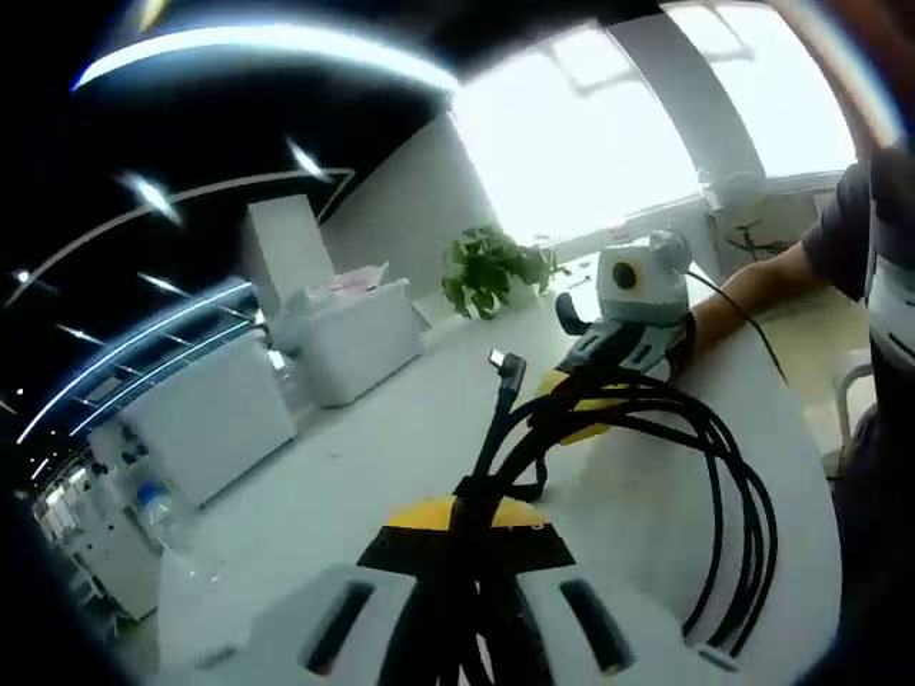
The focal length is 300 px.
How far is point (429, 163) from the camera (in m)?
2.626
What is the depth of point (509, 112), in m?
2.043
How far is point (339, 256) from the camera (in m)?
3.794
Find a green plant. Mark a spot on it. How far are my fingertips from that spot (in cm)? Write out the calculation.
Where the fingertips would meet: pixel (462, 465), depth ≈ 12.4 cm
Green plant: pixel (483, 257), depth ≈ 99.2 cm
Ahead = object depth - fingertip depth = 99.2 - 12.4 = 86.8 cm
Right of the fingertips ≈ 5.4 cm
Down from the fingertips ≈ -35.9 cm
Total distance = √(ahead² + right² + down²) = √(86.8² + 5.4² + (-35.9)²) = 94.1 cm
